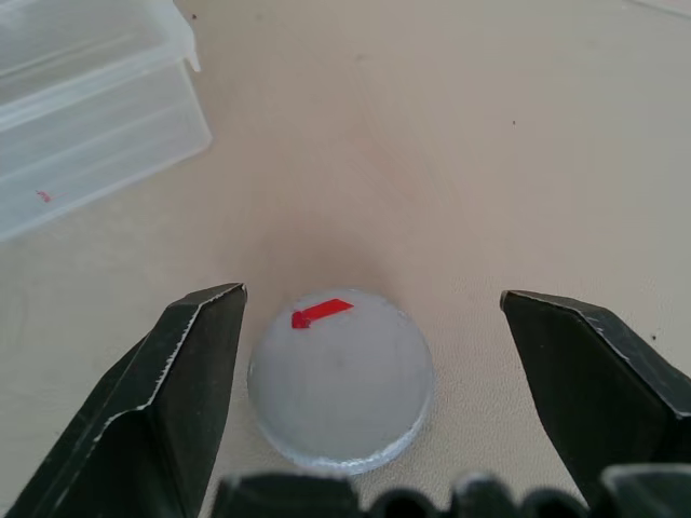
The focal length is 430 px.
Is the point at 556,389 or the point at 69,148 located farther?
the point at 69,148

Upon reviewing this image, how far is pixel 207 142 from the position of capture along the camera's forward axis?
6.69 inches

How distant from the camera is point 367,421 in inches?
3.78

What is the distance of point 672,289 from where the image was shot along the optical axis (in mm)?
139

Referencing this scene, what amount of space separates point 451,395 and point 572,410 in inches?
1.53

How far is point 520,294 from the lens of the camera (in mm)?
94

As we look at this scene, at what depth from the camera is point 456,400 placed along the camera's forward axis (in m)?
0.111

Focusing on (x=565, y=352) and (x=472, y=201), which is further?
(x=472, y=201)

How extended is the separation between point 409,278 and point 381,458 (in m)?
0.061

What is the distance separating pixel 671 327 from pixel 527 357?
7.6 cm

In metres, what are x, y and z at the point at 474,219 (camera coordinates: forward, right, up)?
(0.152, 0.047, 0.014)

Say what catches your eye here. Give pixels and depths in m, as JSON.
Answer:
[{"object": "lid", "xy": [340, 379], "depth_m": 0.101}]

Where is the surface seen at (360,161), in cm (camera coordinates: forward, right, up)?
(16.8, 0.7, 3.8)

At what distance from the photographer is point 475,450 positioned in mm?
103

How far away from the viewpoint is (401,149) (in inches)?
6.72

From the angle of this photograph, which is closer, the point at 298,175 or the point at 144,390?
the point at 144,390

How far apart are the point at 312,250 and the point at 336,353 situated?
0.050 m

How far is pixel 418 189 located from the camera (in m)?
0.160
